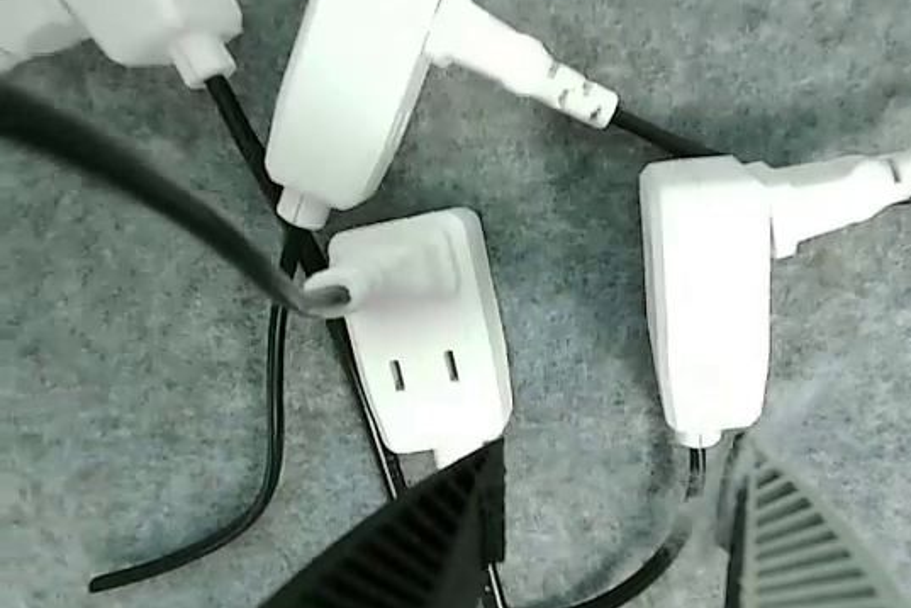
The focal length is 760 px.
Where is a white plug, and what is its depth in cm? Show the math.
Pixel: (424, 323)
Opposite edges: (357, 356), (501, 325)
Size in the image = √((501 − 357)² + (356 − 325)²) = 147 px
Actual size ≈ 3.1 cm
Distance from the camera = focal length × actual size ÷ size in the image = 760 × 3.1 ÷ 147 = 16.0 cm
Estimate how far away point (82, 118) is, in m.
0.172
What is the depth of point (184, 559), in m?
0.195
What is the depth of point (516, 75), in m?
0.144
